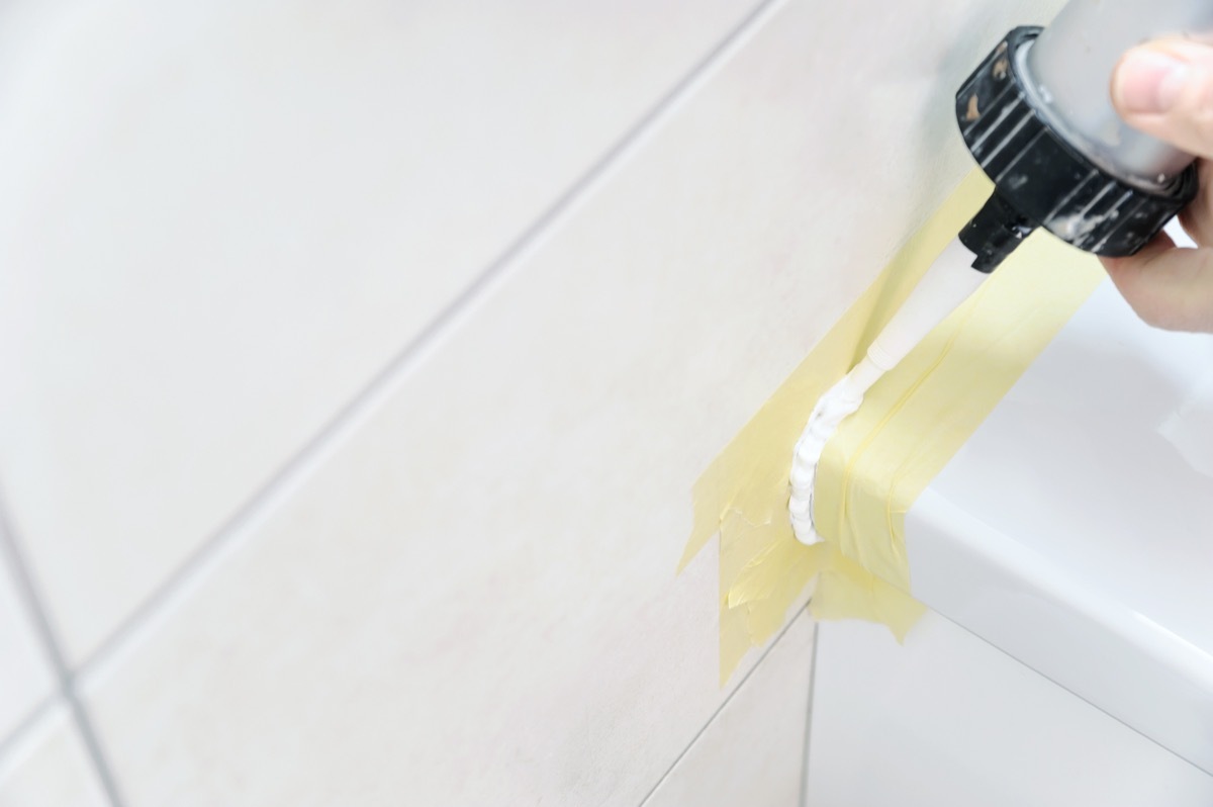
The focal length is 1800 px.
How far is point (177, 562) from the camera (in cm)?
31.6
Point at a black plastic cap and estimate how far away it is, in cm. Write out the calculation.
Pixel: (1053, 168)
Edge pixels: (960, 87), (1142, 245)
Span in the image = sqrt((1142 - 960)**2 + (245 - 87)**2) = 241 px
Real span ~ 5.8 cm
Depth = focal length * real span / span in the image = 1800 * 5.8 / 241 = 43.3 cm
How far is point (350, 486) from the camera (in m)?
0.340
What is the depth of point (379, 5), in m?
0.297
